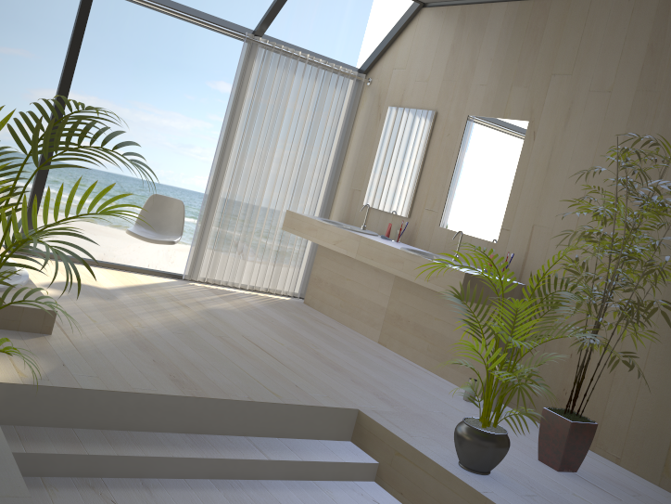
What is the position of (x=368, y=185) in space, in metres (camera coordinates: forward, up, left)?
(6.99, 0.57, -0.28)

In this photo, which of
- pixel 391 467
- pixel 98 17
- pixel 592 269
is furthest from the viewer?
pixel 98 17

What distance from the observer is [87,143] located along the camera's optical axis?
637 inches

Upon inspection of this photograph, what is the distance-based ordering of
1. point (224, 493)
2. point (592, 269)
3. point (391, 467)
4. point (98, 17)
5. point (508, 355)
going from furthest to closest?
point (98, 17), point (508, 355), point (592, 269), point (391, 467), point (224, 493)

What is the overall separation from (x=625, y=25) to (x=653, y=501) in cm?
279

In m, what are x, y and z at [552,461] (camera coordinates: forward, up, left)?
(4.13, -1.04, -1.09)

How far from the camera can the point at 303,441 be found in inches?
163

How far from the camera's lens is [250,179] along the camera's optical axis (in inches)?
273

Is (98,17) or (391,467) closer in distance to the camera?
(391,467)

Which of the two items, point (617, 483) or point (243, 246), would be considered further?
point (243, 246)

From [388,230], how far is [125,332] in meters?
2.43

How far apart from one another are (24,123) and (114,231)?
2.66m

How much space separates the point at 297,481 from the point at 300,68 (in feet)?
13.2

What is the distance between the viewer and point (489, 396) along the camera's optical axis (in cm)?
373

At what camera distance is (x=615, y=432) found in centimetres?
457

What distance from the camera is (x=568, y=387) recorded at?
4.89 metres

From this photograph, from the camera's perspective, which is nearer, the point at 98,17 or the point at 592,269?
the point at 592,269

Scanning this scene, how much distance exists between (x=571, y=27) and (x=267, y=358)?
2926 millimetres

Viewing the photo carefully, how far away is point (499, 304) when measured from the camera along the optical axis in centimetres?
356

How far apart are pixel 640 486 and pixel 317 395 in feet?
5.64

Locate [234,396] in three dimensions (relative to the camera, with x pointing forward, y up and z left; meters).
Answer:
(3.98, -0.68, 0.48)

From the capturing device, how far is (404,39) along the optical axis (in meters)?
6.94

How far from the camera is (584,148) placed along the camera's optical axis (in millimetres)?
5075
